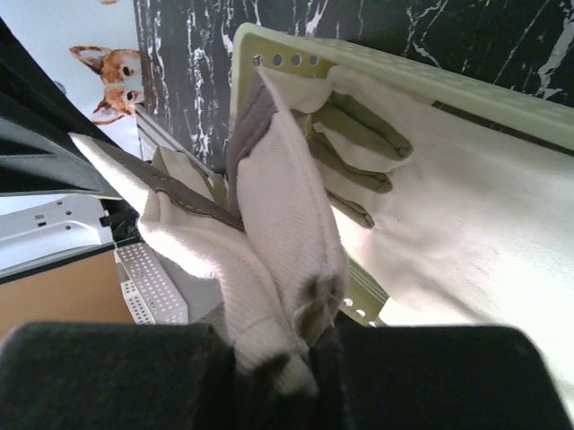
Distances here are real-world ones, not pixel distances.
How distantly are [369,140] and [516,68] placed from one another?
0.270 ft

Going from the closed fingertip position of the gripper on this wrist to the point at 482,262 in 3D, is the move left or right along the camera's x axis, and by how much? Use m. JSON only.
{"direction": "right", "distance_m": 0.103}

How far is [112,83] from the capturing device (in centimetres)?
67.8

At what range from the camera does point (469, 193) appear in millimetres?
178

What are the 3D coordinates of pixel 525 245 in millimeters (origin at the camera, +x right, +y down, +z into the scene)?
(109, 12, 160)

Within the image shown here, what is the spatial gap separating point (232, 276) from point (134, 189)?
0.07 metres

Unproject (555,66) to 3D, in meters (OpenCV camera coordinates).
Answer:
(0.128, -0.073, 0.166)

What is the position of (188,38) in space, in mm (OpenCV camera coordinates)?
(-129, -236, 457)

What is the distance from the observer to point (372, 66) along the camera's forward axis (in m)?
0.15

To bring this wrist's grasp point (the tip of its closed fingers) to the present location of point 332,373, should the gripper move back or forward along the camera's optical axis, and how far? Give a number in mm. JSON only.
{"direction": "back", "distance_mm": 117}

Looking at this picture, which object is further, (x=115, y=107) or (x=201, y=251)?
(x=115, y=107)

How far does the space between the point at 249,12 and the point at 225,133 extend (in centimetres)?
14.6

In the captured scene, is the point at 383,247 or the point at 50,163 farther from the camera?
the point at 383,247

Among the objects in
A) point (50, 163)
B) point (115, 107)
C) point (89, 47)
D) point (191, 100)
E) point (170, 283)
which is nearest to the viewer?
point (50, 163)

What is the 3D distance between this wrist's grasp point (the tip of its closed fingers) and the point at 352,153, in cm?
10.8

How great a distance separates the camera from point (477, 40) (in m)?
0.19

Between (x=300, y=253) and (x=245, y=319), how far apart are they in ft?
0.07

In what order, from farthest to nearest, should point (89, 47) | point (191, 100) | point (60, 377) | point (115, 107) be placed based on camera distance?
point (115, 107) > point (89, 47) > point (191, 100) > point (60, 377)

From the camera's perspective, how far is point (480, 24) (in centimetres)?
18.6

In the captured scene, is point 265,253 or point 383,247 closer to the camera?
point 265,253

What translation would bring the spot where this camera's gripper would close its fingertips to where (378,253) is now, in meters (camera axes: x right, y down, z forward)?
(0.061, 0.003, 0.080)

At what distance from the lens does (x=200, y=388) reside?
0.03 meters

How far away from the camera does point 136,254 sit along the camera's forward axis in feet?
2.97

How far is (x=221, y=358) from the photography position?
1.52 inches

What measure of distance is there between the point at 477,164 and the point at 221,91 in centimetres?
33.3

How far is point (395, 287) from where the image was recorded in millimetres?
224

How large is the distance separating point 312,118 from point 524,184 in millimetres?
138
